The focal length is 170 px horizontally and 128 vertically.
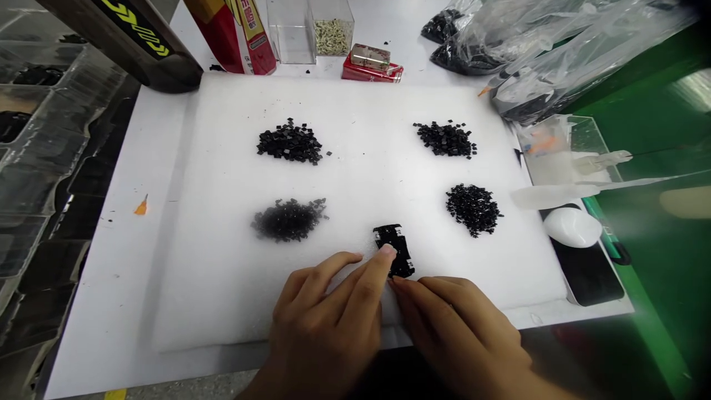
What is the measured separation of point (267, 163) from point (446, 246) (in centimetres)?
23.5

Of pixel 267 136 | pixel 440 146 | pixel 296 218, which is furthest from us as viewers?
pixel 440 146

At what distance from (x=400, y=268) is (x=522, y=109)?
0.322 m

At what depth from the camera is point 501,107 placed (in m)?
0.249

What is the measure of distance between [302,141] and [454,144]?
0.192 meters

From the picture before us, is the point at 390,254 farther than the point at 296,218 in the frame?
No

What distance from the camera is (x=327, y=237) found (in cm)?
18.2

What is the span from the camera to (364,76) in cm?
25.9

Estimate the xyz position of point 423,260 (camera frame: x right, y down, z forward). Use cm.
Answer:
(7.9, 8.5, 18.3)

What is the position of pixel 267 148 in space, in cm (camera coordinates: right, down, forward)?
(-9.4, -7.6, 19.9)

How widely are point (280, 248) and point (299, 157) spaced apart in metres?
0.133

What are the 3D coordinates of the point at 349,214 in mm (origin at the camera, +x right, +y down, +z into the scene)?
(0, 22, 191)

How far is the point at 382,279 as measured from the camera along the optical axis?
0.417 ft

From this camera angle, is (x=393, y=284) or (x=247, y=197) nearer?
(x=393, y=284)

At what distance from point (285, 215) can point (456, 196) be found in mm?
195

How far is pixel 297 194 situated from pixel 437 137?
7.87 inches

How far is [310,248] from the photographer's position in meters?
0.177

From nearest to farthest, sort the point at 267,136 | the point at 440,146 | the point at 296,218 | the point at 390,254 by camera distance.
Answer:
the point at 390,254 → the point at 296,218 → the point at 267,136 → the point at 440,146

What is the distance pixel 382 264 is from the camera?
0.133 m

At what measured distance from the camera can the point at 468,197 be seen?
0.205 m

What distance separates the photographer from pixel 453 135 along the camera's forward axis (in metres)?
0.223

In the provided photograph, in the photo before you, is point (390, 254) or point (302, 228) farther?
point (302, 228)

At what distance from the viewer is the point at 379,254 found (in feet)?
0.469
